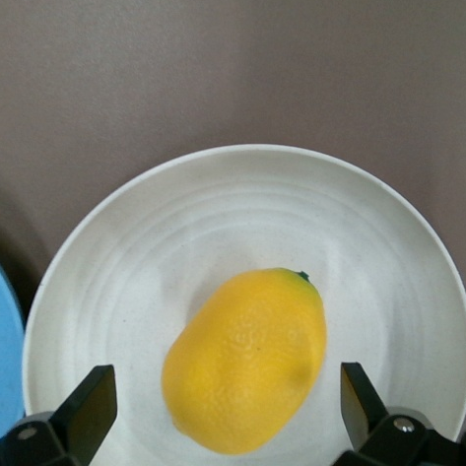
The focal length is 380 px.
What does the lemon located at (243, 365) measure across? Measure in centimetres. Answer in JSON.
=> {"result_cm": 8.4}
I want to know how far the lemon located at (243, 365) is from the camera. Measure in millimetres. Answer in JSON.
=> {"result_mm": 153}
